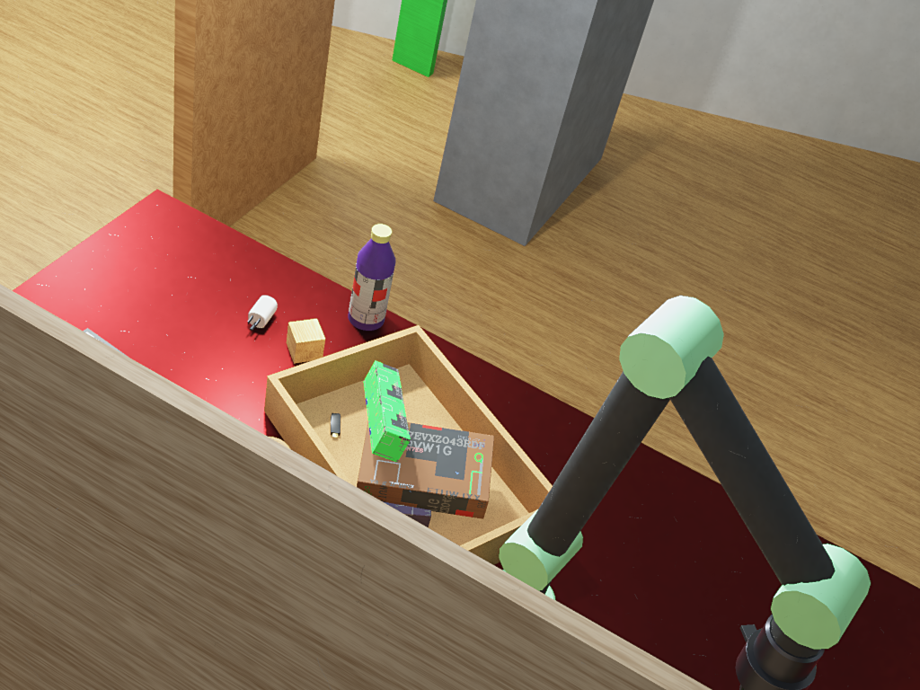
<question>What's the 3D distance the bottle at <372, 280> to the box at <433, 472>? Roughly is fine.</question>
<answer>roughly 0.4 meters</answer>
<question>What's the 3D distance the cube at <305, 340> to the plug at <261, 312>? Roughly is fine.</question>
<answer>roughly 0.1 meters</answer>
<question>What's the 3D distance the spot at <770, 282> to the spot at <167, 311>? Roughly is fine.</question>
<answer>roughly 2.1 meters</answer>
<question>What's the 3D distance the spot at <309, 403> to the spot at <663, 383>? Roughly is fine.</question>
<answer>roughly 0.7 meters</answer>
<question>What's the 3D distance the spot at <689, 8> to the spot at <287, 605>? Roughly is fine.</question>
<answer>roughly 3.1 meters</answer>
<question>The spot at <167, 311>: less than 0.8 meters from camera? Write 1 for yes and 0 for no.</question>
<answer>0</answer>
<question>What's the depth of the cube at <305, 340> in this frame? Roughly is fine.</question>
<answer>roughly 1.7 meters</answer>
